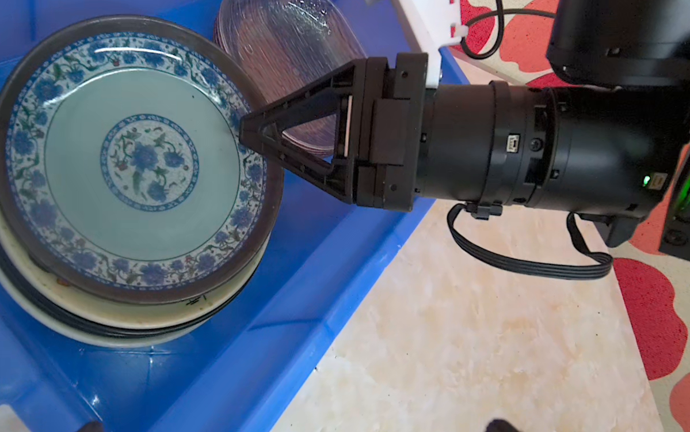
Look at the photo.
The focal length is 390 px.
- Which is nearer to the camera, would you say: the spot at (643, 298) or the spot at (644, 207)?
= spot at (644, 207)
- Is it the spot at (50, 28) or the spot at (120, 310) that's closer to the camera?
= spot at (120, 310)
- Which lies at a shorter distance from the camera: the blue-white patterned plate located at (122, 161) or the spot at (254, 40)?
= blue-white patterned plate located at (122, 161)
